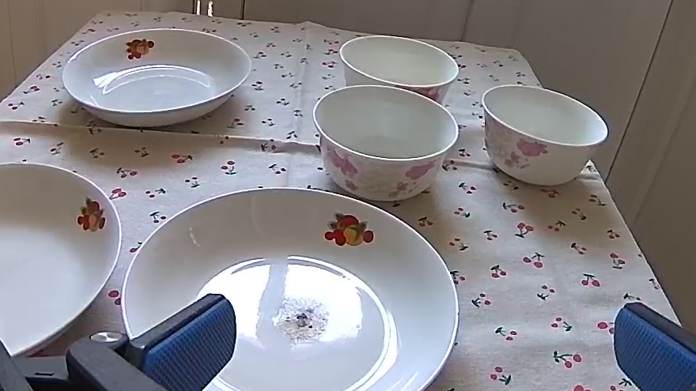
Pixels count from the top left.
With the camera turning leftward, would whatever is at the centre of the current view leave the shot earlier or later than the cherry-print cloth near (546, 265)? later
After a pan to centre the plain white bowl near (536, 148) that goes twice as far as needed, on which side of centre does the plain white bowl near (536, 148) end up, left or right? left
